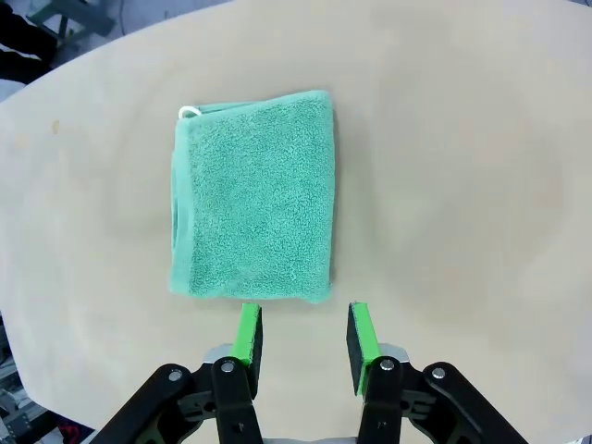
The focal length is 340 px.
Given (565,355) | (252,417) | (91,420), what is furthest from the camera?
(91,420)

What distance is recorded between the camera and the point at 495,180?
0.288 meters

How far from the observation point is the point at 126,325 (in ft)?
1.287

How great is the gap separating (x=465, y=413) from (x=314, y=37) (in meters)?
0.341

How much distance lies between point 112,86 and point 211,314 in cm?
31.6

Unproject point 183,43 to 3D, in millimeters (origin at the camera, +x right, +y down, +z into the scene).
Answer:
(-134, -216, 335)

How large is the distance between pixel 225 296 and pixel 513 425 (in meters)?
0.389

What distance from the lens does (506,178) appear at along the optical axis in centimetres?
28.5

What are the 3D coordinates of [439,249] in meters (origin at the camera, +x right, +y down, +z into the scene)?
(0.138, 0.021, 0.306)

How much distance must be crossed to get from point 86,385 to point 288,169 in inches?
18.82

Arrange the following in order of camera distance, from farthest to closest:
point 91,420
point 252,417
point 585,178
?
point 91,420
point 585,178
point 252,417

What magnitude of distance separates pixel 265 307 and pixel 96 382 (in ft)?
1.102

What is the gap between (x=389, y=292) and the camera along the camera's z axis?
0.321 m

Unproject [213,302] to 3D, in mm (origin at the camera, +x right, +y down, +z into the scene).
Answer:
(-95, 83, 360)

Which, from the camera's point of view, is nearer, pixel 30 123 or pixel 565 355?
pixel 565 355

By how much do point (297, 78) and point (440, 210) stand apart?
0.634 ft

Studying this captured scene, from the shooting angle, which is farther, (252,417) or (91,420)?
(91,420)

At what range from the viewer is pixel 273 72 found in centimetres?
32.0

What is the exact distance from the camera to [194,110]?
334mm

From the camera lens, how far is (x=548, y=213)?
0.278 metres

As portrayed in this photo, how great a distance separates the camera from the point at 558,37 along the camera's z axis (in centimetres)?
24.9

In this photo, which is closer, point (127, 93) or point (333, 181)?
point (333, 181)

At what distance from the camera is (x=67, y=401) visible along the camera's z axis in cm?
45.2
